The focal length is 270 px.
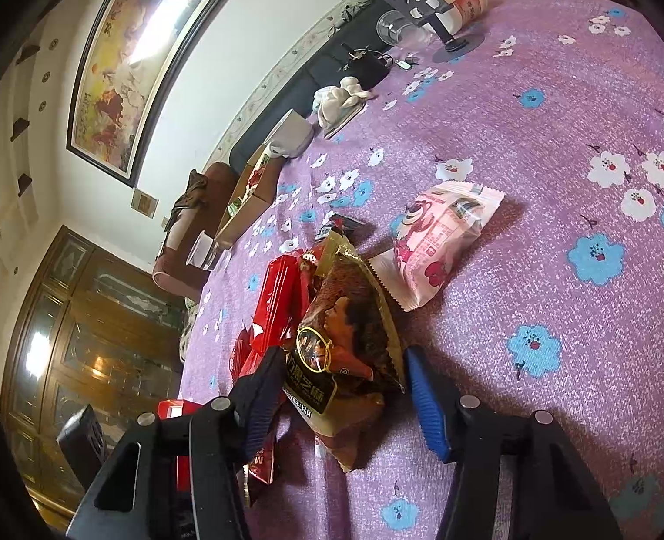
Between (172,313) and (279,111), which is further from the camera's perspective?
(172,313)

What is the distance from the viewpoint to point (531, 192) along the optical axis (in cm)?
10.4

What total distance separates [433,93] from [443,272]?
0.679ft

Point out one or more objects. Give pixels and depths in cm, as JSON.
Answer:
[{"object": "pink packet", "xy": [440, 240], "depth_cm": 11.6}]

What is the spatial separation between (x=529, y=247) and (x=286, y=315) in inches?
4.95

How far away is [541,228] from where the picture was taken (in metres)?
0.10

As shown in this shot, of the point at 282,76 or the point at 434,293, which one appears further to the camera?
the point at 282,76

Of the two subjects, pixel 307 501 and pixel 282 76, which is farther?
pixel 282 76

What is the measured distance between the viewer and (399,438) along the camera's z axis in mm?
104

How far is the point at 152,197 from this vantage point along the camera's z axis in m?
2.06

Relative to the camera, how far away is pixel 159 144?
5.321ft

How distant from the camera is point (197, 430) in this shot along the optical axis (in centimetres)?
6.0

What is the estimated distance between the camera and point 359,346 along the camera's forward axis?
0.11 m

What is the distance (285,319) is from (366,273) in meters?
0.05

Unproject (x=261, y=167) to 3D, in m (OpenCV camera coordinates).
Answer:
(-0.146, -0.211, 0.514)

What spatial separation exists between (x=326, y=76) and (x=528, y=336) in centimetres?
143.1

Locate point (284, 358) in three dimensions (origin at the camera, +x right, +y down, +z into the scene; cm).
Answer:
(-2.1, 3.9, 11.3)

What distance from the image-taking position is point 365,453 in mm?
112
